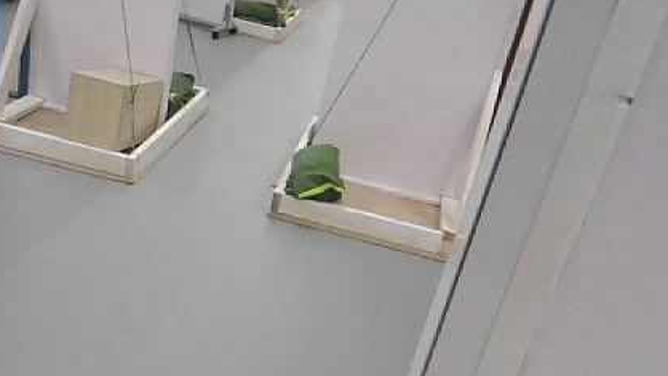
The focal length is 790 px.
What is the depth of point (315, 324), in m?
2.189
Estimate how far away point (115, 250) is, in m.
2.336
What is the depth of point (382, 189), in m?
3.223
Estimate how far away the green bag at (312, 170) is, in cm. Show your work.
Real size ≈ 17.1 cm
Edges: (292, 168), (339, 175)
Size in pixels = √((339 - 292)² + (175 - 168)²) = 48 px
Distance = focal length × real size / size in pixels = 790 × 17.1 / 48 = 281.4 cm
